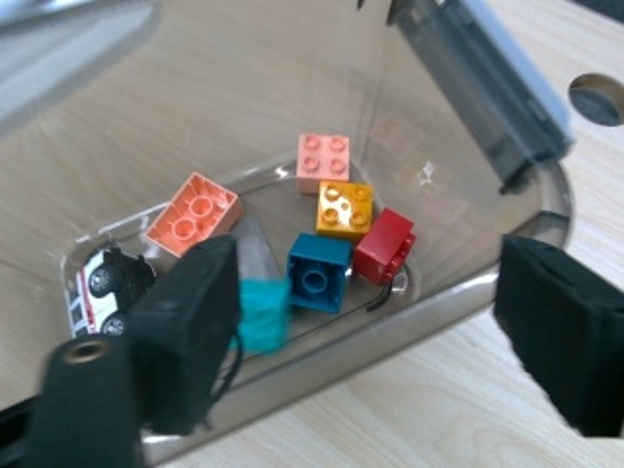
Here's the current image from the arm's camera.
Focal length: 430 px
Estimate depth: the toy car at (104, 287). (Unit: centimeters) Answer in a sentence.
The toy car at (104, 287) appears at a camera distance of 20.6 cm.
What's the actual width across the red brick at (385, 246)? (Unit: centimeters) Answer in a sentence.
The real-world width of the red brick at (385, 246) is close to 2.5 cm.
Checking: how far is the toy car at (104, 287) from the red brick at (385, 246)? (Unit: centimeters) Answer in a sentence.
The toy car at (104, 287) and the red brick at (385, 246) sit about 14.3 cm from each other.
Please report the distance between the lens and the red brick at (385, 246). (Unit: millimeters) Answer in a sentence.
The red brick at (385, 246) appears at a camera distance of 228 mm.
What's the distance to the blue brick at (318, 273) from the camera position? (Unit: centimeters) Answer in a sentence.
Seen from the camera, the blue brick at (318, 273) lies at a depth of 23.6 cm.
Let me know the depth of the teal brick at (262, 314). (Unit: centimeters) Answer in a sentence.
From the lens, the teal brick at (262, 314) is about 22.1 cm away.
